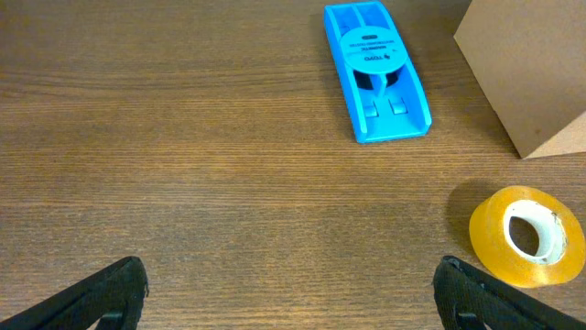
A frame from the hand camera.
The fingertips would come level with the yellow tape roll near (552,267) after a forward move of forty-nine millimetres.
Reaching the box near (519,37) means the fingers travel one hundred fifty-one millimetres to the right, sixty-three millimetres up and one hundred forty-four millimetres forward.
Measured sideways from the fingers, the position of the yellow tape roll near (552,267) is one hundred forty-one millimetres to the right.
